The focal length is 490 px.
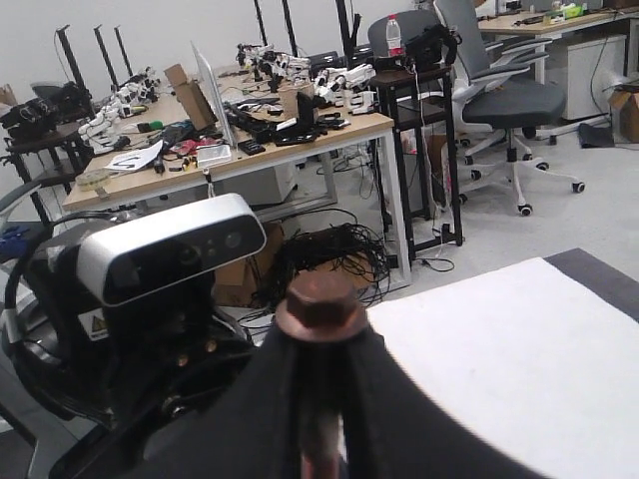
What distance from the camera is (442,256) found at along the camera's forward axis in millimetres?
2275

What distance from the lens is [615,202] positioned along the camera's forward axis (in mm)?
2419

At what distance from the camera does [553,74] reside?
3.430m

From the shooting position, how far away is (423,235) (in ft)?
8.109

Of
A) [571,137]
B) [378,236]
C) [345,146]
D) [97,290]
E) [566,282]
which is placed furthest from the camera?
[571,137]

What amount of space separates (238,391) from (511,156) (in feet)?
9.493

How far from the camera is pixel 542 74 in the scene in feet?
10.616

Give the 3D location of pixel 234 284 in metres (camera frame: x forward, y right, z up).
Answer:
(2.099, -0.371, -0.295)

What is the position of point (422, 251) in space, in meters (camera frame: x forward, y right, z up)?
(2.346, 0.489, -0.171)

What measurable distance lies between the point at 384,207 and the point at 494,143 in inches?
40.36

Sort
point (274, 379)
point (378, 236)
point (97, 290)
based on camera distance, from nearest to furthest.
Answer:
1. point (274, 379)
2. point (97, 290)
3. point (378, 236)

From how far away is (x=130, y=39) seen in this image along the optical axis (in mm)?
3793

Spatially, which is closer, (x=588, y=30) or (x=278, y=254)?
(x=278, y=254)

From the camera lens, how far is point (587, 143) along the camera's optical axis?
3145mm

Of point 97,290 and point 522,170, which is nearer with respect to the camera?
point 97,290

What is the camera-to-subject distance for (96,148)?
2.214m

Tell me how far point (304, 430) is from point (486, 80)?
247.9 cm

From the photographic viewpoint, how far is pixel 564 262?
0.823 m

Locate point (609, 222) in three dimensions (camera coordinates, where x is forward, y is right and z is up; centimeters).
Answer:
(225.9, 132.0, -2.7)

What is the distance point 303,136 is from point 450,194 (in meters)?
0.954

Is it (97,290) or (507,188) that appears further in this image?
(507,188)

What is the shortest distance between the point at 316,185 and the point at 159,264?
314.3 cm

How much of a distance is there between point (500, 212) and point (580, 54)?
1466mm
